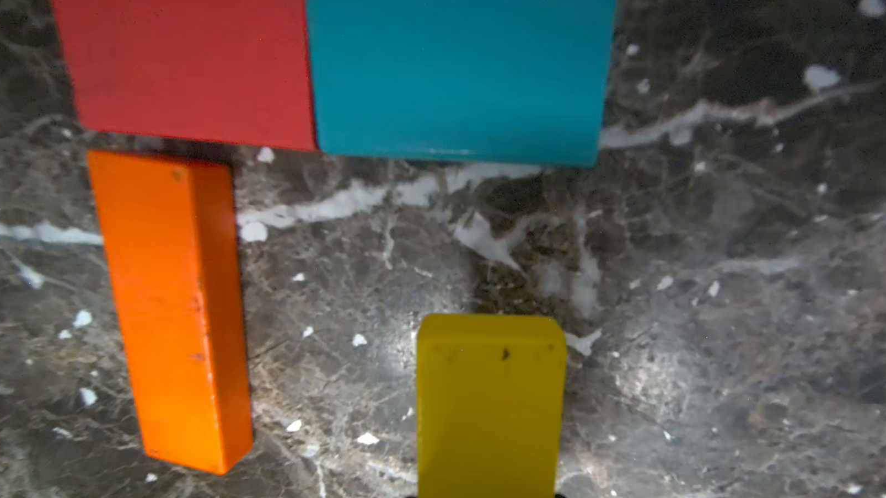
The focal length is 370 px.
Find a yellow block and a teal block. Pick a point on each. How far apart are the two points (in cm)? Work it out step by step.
Yellow block: pixel (492, 362), depth ≈ 7.4 cm
Teal block: pixel (455, 73), depth ≈ 7.4 cm
Gap in the image plane ≈ 5.4 cm
Depth gap = 7.4 - 7.4 = 0.0 cm
Distance = √(gap in the image plane² + depth gap²) = √(5.4² + 0.0²) = 5.4 cm
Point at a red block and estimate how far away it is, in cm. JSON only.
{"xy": [186, 54], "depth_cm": 8.0}
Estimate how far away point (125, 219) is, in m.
0.095
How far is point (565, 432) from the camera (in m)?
0.112
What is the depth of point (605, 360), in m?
0.103
